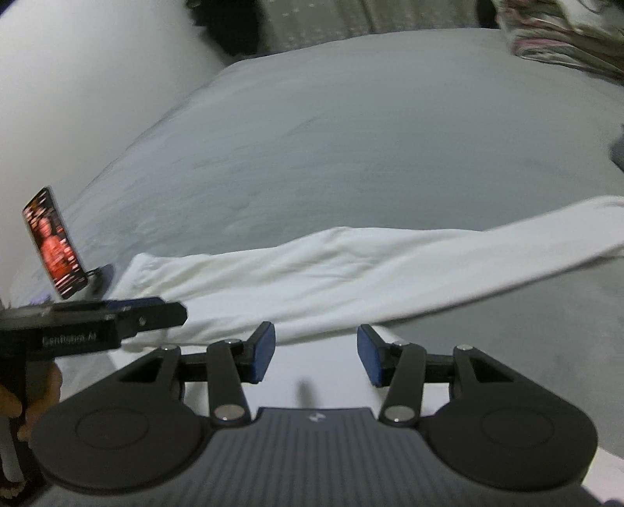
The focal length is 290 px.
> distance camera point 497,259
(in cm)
About 19.5 cm.
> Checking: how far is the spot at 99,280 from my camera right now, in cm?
About 37.5 cm.
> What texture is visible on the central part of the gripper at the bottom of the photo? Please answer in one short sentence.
It has a series of narrow parallel ridges.
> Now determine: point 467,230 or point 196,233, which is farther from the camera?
Point 196,233.
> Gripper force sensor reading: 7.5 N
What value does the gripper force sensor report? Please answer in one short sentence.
The gripper force sensor reports 7.5 N.
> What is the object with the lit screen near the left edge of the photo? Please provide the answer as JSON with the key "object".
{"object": "smartphone"}
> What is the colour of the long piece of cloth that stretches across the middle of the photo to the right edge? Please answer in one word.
White
